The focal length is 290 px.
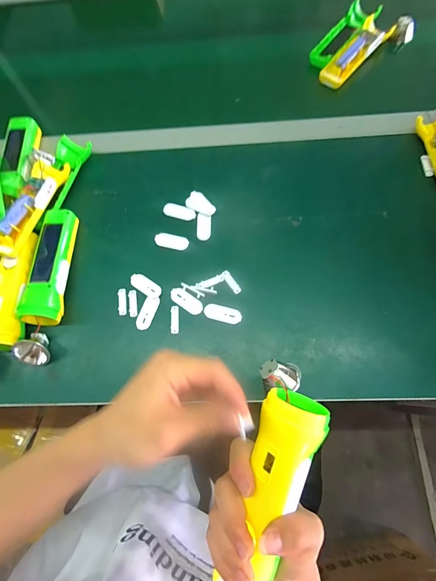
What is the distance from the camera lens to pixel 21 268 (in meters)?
0.400

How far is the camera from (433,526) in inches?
34.14

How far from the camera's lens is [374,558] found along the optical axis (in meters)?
0.786

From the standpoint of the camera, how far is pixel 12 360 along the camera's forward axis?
40.3 centimetres

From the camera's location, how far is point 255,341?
38.2 cm

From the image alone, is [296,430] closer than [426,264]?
Yes

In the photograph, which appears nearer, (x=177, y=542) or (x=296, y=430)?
(x=296, y=430)

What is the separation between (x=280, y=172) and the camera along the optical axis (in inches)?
18.32

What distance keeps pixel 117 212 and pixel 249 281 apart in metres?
0.234

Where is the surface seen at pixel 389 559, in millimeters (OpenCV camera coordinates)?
(453, 713, 779)

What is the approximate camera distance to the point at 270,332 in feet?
1.261

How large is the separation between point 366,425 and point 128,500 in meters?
0.933

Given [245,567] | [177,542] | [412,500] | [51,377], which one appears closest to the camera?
[245,567]

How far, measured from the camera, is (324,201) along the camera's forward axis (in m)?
0.439

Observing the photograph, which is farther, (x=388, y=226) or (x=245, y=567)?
(x=388, y=226)

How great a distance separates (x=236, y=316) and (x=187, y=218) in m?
0.168

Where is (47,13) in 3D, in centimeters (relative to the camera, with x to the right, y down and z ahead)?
(-44.2, -71.9, 76.2)

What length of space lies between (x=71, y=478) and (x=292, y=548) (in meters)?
0.176

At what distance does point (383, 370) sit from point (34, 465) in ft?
1.230

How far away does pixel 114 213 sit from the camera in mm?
460

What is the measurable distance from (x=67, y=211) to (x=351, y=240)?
1.360 feet

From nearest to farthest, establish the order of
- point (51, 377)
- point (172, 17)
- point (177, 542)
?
point (177, 542) < point (51, 377) < point (172, 17)

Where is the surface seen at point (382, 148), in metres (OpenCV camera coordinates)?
(0.257, -0.222, 0.460)
